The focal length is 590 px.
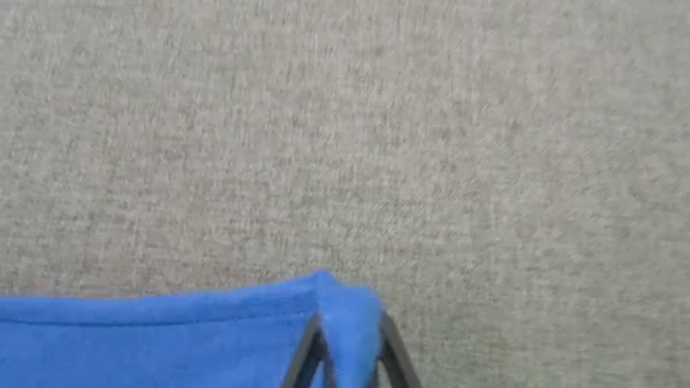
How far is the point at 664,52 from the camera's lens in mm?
177

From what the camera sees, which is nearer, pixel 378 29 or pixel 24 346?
pixel 24 346

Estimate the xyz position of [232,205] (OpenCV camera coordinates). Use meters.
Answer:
(-0.028, 0.003, 0.147)

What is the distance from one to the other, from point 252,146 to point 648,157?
0.11 meters

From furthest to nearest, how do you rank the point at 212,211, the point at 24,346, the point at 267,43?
1. the point at 267,43
2. the point at 212,211
3. the point at 24,346

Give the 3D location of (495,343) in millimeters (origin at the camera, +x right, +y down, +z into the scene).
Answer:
(35, 35, 133)

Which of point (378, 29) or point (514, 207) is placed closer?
point (514, 207)

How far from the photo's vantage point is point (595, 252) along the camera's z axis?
0.14 m

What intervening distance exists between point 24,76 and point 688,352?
0.606 ft

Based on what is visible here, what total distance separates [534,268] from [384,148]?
0.05 meters

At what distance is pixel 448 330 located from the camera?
0.13m

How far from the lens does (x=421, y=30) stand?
177mm

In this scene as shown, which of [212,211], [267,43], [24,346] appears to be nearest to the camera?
[24,346]

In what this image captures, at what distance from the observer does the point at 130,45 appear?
170mm

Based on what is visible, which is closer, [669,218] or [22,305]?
[22,305]

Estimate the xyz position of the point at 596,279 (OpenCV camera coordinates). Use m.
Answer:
(0.061, 0.021, 0.141)

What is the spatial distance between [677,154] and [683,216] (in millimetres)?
19

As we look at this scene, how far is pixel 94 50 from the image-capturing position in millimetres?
169

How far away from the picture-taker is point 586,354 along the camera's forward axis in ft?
0.44

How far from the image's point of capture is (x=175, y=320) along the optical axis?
127 mm

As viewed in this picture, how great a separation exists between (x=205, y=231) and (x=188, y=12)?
0.07 metres

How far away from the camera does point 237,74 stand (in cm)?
16.6
